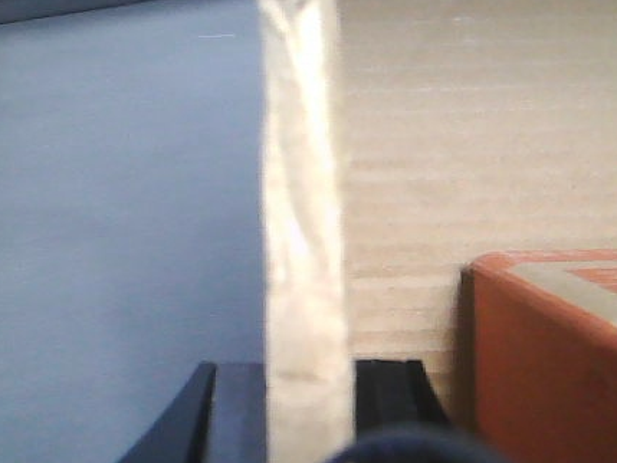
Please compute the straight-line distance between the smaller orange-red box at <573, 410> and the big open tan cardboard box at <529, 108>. 13.2 cm
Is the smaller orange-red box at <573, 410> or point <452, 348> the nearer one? the smaller orange-red box at <573, 410>
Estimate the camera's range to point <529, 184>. 25.4 cm
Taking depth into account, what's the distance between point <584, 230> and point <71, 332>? 40.0 cm
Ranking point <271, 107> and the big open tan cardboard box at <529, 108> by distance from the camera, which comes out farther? the big open tan cardboard box at <529, 108>
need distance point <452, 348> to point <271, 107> 17.6 cm
